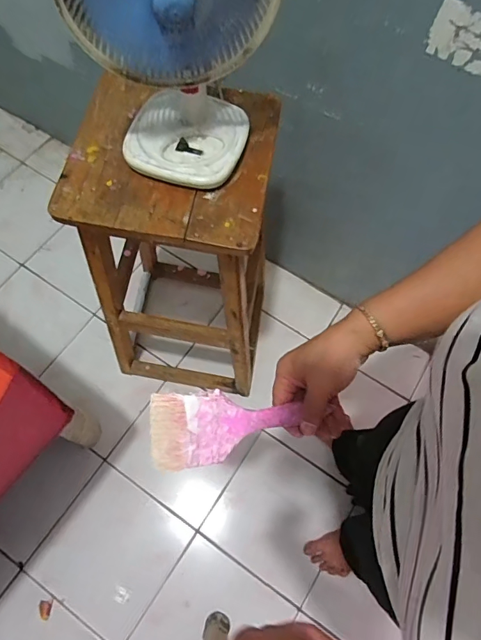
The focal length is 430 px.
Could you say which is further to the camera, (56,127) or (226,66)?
(56,127)

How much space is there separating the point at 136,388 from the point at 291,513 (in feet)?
1.669

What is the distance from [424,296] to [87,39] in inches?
16.69

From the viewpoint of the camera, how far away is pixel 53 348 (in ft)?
3.950

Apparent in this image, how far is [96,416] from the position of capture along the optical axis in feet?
3.684

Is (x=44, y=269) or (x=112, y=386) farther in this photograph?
(x=44, y=269)

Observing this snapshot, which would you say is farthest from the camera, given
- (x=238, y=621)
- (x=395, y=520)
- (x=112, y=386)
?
(x=112, y=386)

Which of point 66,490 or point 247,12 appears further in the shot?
point 66,490

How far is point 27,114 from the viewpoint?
56.71 inches

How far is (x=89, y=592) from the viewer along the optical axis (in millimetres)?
984

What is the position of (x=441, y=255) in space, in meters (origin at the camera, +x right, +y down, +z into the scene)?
(0.183, -0.058, 0.395)

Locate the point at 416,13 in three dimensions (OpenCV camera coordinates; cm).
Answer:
(24.4, -42.5, 60.1)

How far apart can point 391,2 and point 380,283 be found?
642 millimetres

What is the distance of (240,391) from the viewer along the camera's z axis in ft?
3.770

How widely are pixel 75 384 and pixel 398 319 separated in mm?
959

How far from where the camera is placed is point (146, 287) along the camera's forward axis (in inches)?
49.48

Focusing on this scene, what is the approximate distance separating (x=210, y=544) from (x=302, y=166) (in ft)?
2.957

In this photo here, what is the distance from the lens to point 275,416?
0.437m

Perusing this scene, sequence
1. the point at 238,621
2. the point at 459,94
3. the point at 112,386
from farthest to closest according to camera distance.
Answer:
the point at 112,386
the point at 238,621
the point at 459,94

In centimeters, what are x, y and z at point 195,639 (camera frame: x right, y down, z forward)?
(-9.9, 70.4, 95.7)

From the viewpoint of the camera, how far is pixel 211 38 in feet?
1.589

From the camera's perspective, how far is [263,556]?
40.58 inches

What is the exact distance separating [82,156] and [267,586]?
0.968 m
